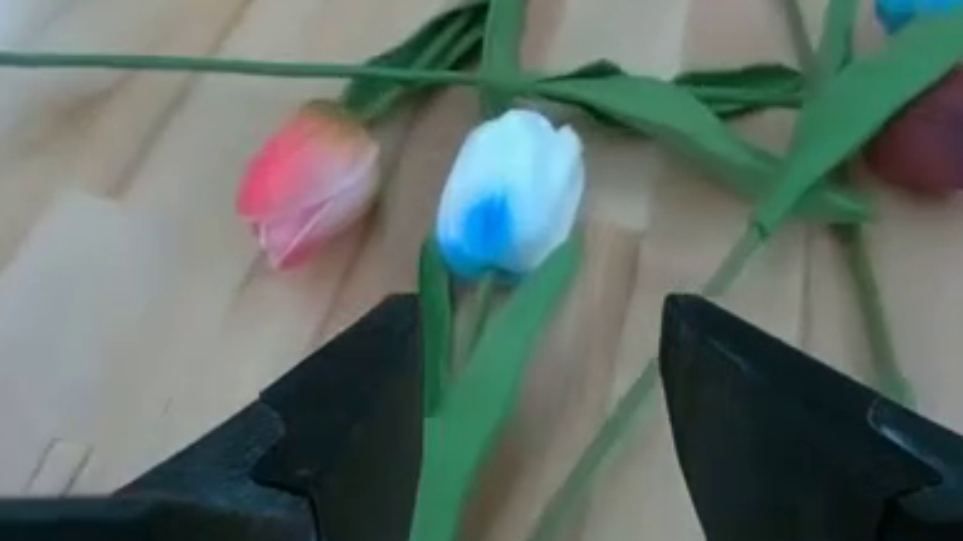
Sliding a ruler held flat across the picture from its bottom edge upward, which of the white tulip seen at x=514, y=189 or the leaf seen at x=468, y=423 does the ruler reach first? The leaf.
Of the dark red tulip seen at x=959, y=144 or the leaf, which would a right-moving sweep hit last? The dark red tulip.
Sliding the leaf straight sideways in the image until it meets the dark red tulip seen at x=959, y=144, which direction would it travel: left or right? Right.
